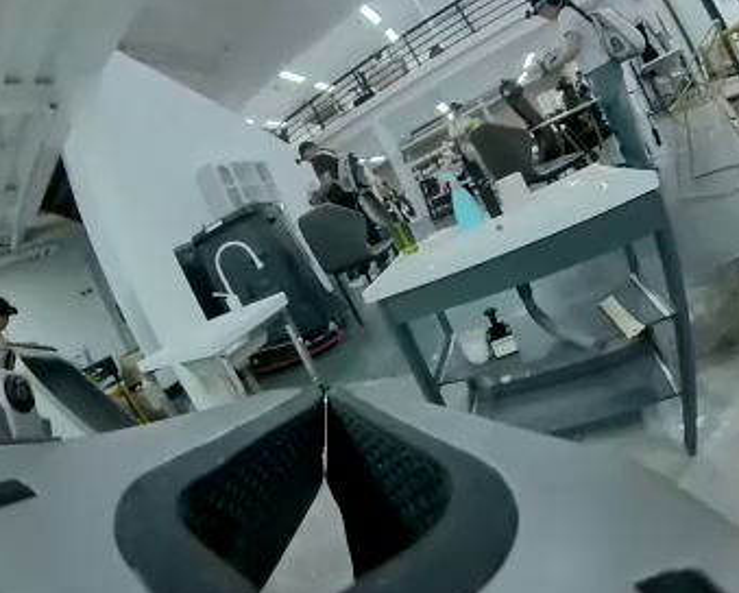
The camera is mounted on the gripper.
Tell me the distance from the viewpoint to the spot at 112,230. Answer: Roughly 1.51 m.
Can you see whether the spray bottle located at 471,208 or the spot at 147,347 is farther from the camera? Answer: I think the spot at 147,347.
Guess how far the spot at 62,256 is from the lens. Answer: Somewhere near 3.58 m.
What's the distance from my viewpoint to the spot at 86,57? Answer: Depth: 1.27 m.
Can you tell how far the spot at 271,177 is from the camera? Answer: Roughly 3.96 m from the viewpoint.
